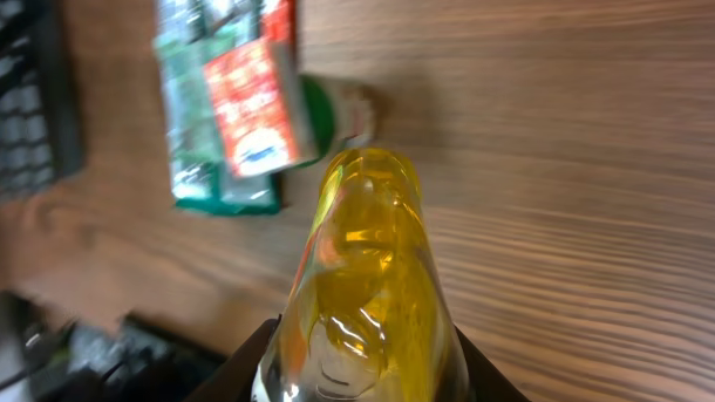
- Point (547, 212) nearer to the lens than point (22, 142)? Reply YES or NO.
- YES
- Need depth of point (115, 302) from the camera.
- 571mm
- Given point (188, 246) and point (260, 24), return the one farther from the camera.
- point (188, 246)
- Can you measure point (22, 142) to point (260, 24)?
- 361mm
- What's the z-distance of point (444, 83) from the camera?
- 278mm
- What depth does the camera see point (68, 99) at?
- 499mm
